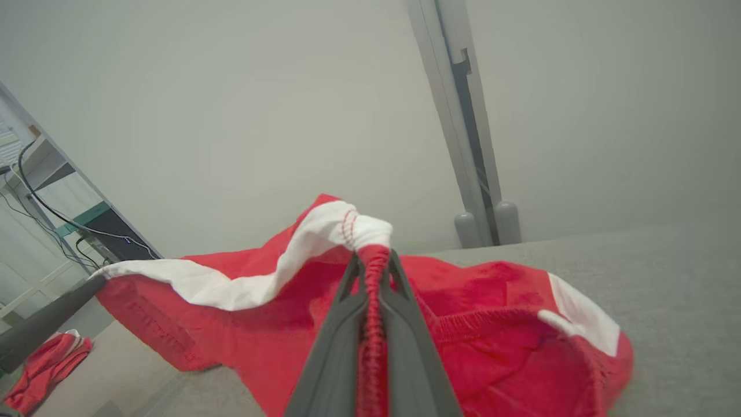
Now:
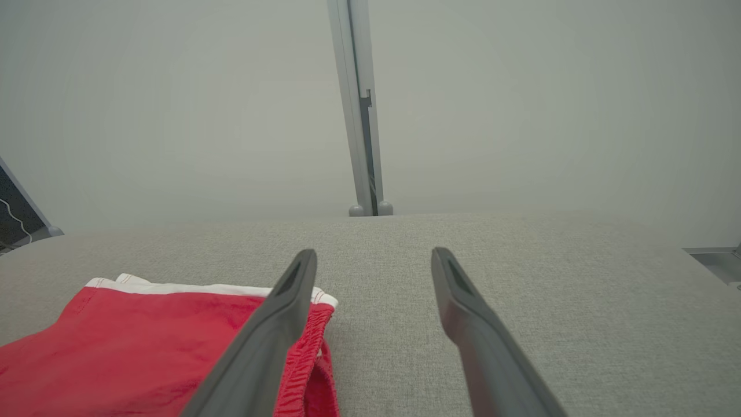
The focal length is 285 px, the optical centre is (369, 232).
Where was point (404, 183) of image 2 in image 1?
[534, 171]
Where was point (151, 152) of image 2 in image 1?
[232, 187]
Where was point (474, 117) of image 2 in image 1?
[654, 42]
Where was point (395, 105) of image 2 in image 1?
[508, 59]
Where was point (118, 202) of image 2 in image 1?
[218, 238]
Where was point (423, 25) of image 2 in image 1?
out of view
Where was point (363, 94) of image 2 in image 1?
[457, 57]
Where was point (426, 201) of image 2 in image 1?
[572, 192]
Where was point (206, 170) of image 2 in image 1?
[285, 196]
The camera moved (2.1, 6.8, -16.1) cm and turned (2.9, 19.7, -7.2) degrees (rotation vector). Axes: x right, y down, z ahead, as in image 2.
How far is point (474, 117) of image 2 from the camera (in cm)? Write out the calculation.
In image 1: (654, 42)
Lens distortion: too large to triangulate
Depth by eye ≈ 59.9 cm
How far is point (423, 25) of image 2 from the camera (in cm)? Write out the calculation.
In image 1: out of view, so can't triangulate
Depth by eye ≈ 52.2 cm
